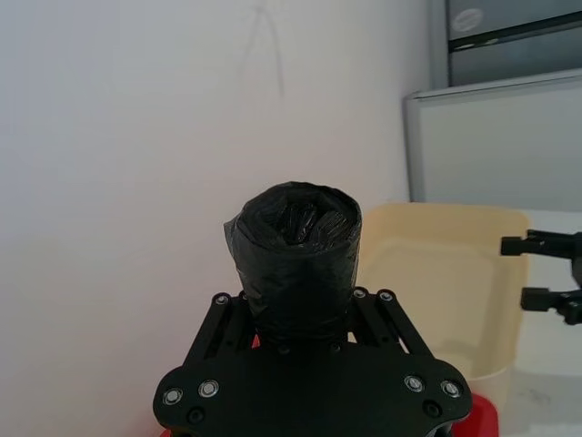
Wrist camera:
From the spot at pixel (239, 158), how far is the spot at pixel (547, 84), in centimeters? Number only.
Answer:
62.7
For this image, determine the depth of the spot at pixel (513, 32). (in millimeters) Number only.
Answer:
855
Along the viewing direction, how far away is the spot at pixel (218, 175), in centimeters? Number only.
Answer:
38.2
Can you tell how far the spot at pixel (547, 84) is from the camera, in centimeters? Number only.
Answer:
66.4
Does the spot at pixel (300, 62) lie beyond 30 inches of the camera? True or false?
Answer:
false
